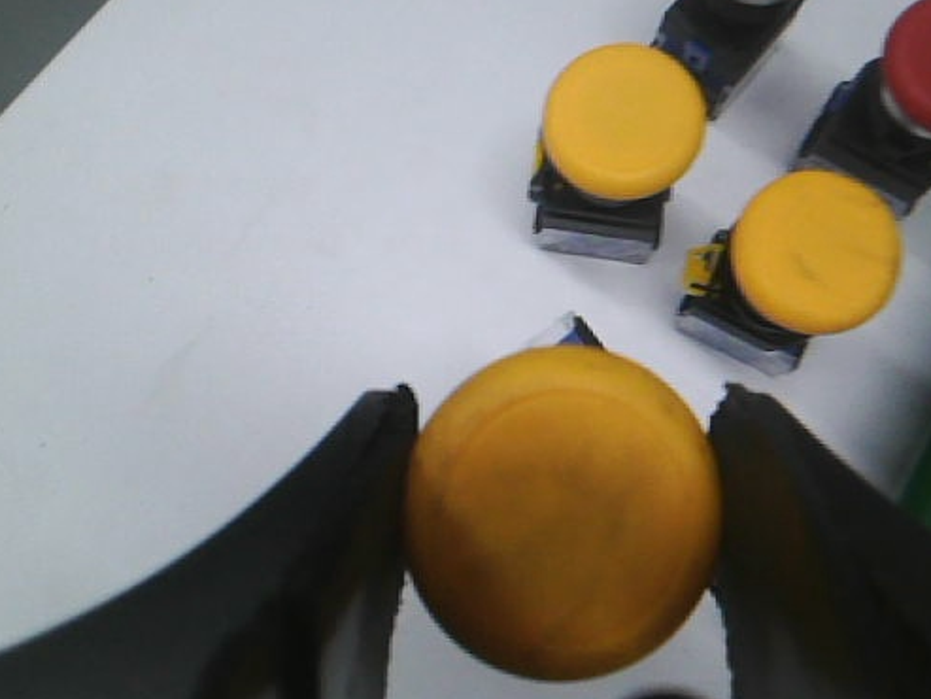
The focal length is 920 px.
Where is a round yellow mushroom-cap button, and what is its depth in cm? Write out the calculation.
Location: (565, 511)
Opposite edges: (562, 346), (562, 679)
Span in pixels = 679 - 346 = 333 px
Real span ~ 3.7 cm
Depth = focal length * real span / span in pixels = 920 * 3.7 / 333 = 10.2 cm
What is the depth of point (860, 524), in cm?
8.6
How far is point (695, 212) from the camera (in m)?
0.288
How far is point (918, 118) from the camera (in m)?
0.220
